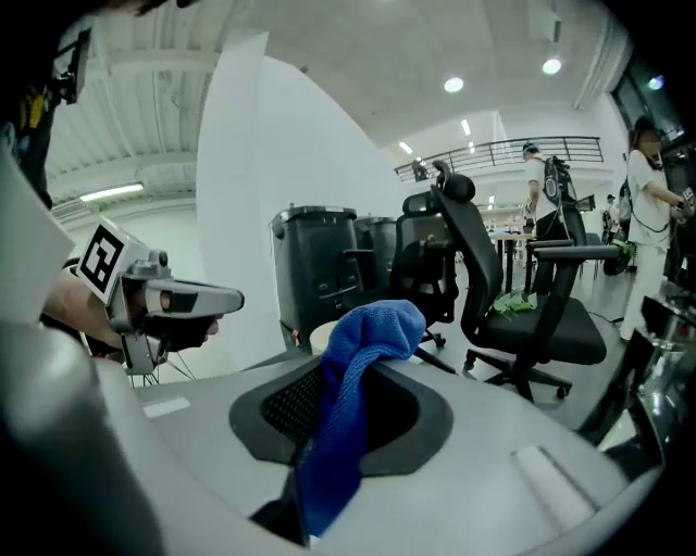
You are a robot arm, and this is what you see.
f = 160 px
**Question:** How far is the point at (477, 174) to the cloth at (364, 358), in centimetres?
**Answer:** 583.6

**Question:** How far is the point at (227, 168) to the point at (220, 154), in centimetres?
**Answer:** 6.8

**Question:** How far is the point at (249, 343) to the point at (450, 158), in centimetres?
**Answer:** 646.7

**Question:** How far is the point at (240, 206) to the point at (233, 321), in centimetres?
**Answer:** 44.2

